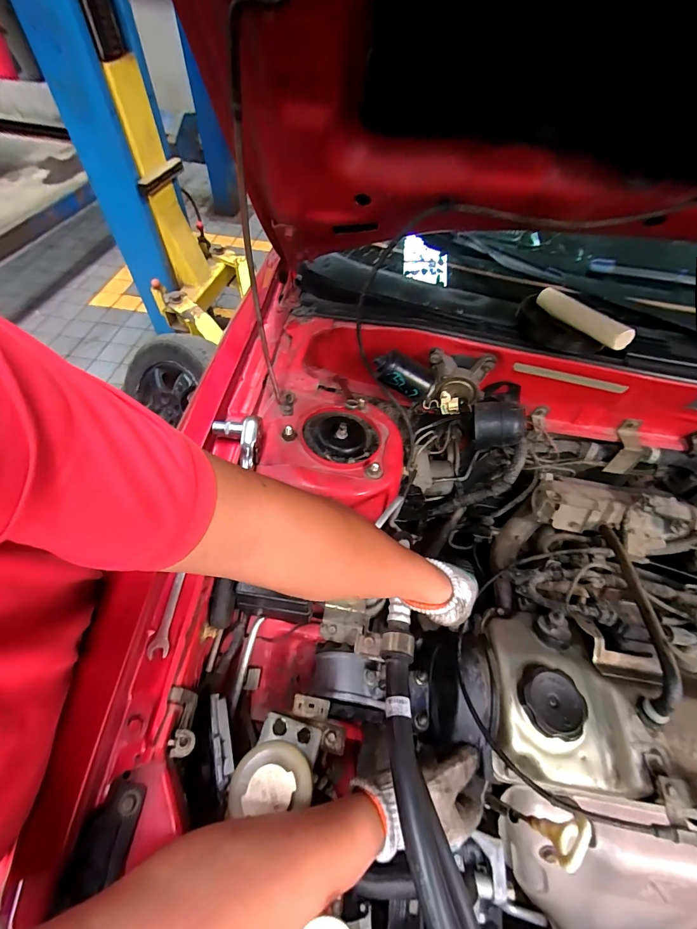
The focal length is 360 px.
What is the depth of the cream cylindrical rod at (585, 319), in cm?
51.3
